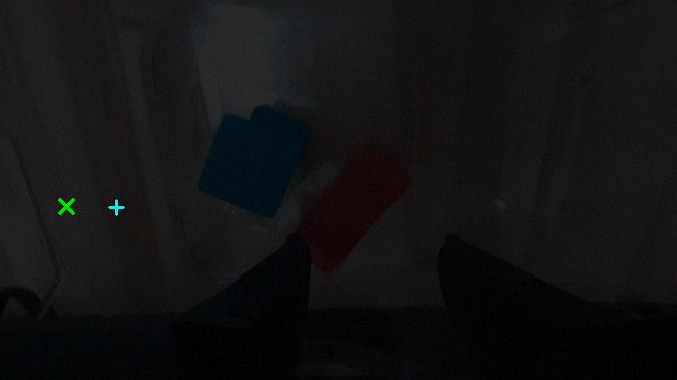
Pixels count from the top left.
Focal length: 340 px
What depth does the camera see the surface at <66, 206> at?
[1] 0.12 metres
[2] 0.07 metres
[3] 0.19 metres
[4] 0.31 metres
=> 3
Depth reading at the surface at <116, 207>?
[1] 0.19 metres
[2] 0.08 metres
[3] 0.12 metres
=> 1
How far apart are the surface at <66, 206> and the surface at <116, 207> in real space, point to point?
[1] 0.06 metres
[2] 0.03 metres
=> 2
